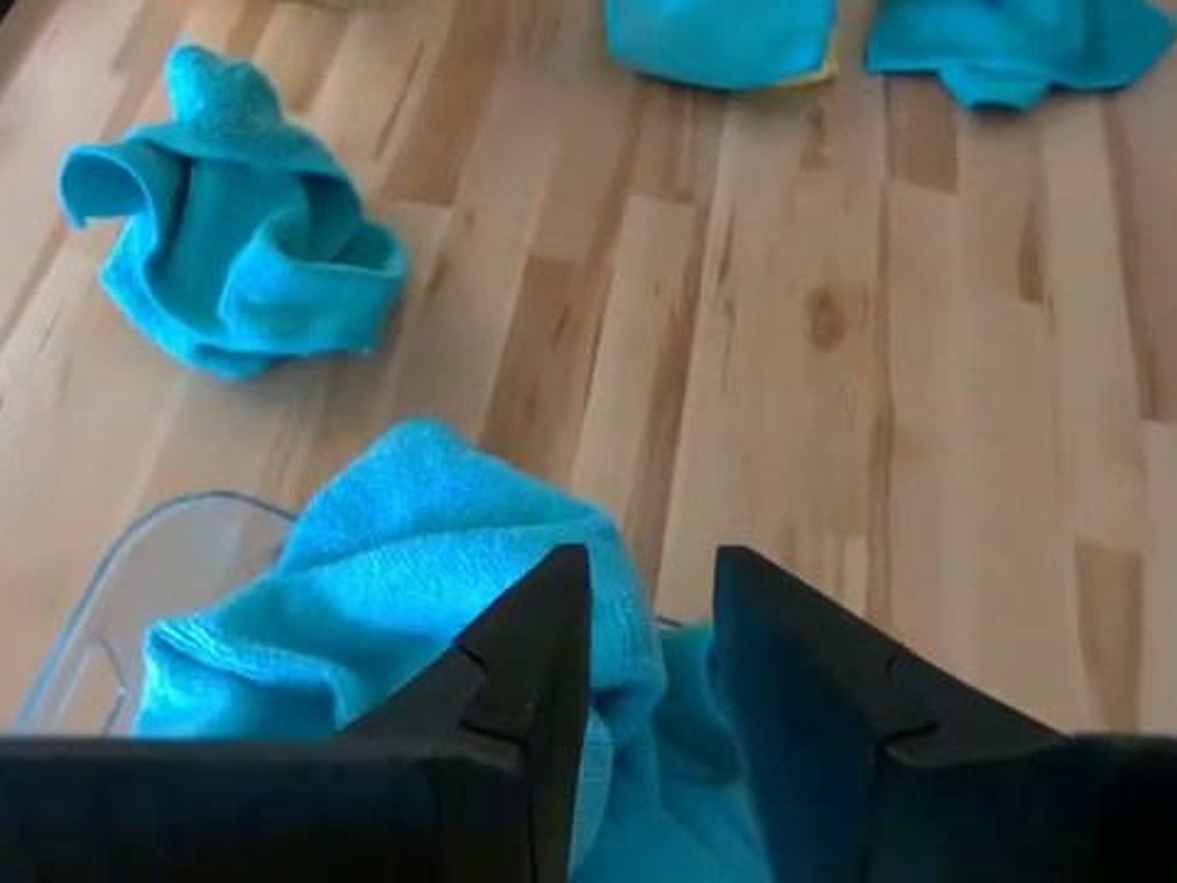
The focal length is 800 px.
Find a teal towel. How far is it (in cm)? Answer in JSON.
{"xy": [1006, 47], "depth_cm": 45.9}
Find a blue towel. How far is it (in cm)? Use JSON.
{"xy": [432, 523], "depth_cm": 23.3}
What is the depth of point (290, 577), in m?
0.225
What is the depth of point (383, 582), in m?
0.216
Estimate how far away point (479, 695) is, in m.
0.065
